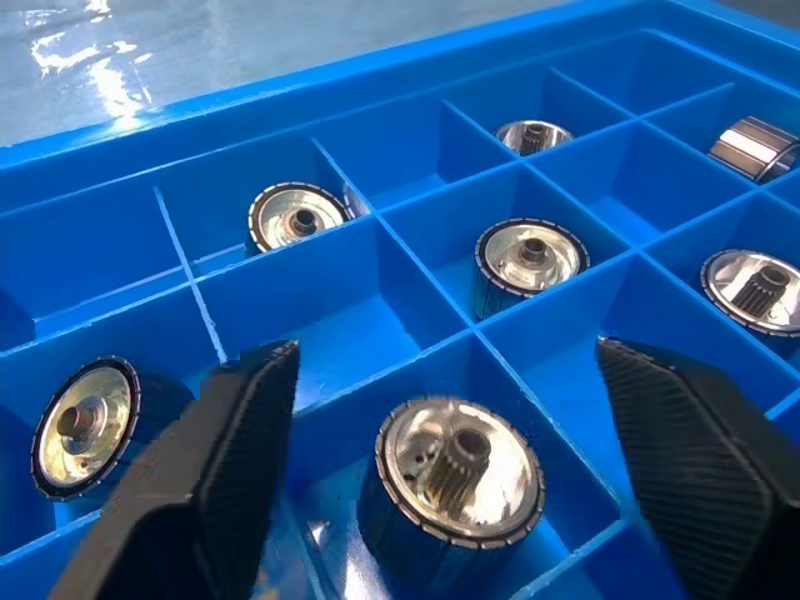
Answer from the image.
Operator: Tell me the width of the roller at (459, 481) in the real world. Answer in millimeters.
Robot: I'd put it at 42 millimeters.
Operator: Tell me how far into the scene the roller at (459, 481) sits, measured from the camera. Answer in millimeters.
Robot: 99 millimeters, roughly.
